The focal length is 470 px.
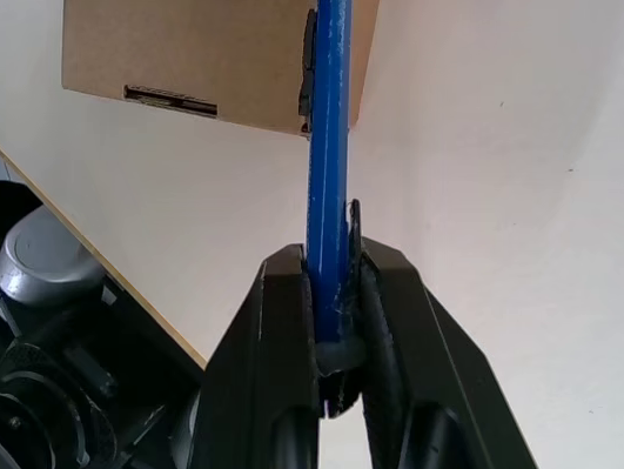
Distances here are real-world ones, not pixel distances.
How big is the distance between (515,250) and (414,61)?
8.2cm

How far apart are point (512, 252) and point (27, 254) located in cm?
36.1

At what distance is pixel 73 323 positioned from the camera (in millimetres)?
356

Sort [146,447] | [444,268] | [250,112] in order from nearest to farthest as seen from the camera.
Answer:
[250,112] → [444,268] → [146,447]

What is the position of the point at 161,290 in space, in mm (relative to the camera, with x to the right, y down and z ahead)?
(-77, 29, 237)

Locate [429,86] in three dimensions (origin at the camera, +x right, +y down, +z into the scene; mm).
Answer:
(44, -56, 174)

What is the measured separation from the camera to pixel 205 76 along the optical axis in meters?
0.139

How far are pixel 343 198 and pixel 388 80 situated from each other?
11.1 centimetres

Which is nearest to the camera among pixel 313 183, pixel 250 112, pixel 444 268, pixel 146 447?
pixel 313 183

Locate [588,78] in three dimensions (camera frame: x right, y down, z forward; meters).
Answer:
(0.094, -0.053, 0.157)

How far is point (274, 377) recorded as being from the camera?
0.200 ft

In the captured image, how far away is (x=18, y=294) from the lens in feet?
1.201

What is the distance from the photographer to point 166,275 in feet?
0.769

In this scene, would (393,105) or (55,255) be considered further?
(55,255)

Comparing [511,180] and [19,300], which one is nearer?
[511,180]

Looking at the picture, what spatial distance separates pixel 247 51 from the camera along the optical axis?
0.438 feet

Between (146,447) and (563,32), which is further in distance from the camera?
(146,447)

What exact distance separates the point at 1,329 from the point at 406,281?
1.685 ft

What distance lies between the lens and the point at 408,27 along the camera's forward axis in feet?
0.563

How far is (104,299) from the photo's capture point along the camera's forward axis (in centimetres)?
39.4

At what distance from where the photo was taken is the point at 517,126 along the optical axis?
168 mm

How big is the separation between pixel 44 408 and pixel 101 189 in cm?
16.7

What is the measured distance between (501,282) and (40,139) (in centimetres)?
23.8
